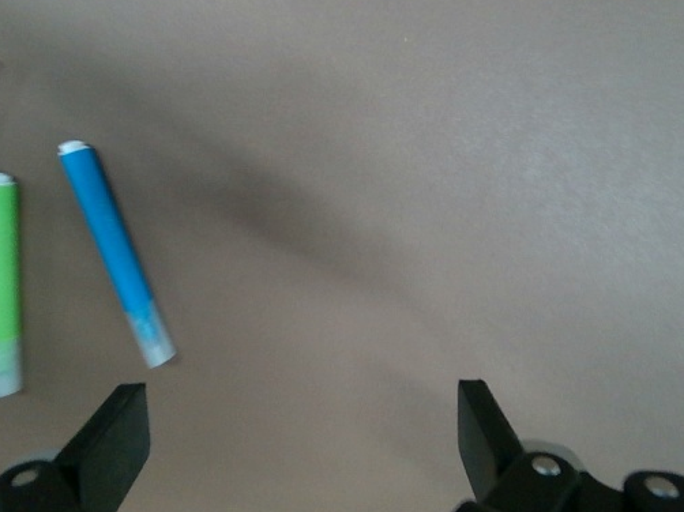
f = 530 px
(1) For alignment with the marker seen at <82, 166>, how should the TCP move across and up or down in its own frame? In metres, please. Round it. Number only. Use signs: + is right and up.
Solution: (-0.12, +0.06)
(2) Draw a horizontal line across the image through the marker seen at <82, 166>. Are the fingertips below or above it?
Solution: below
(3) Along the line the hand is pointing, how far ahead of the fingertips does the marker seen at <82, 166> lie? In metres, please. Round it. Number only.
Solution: 0.12
